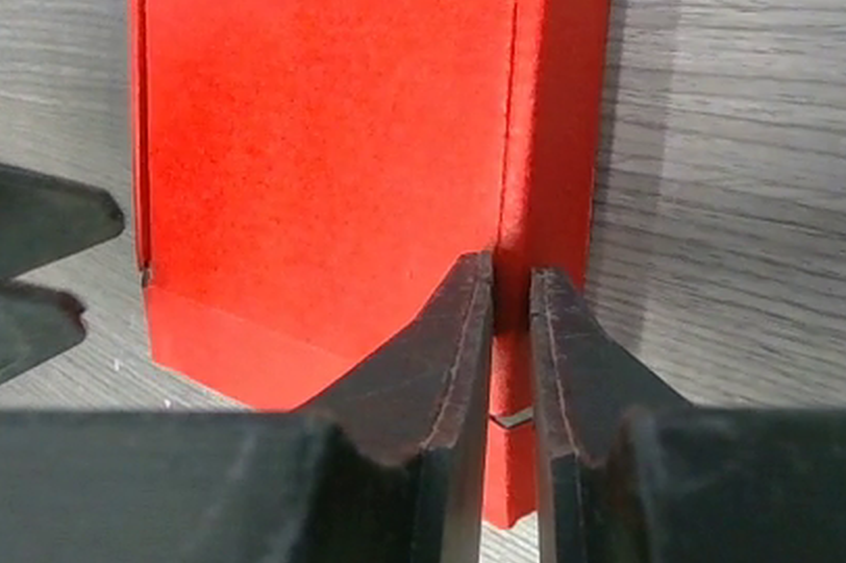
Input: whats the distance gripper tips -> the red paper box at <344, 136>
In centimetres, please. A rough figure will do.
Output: 5 centimetres
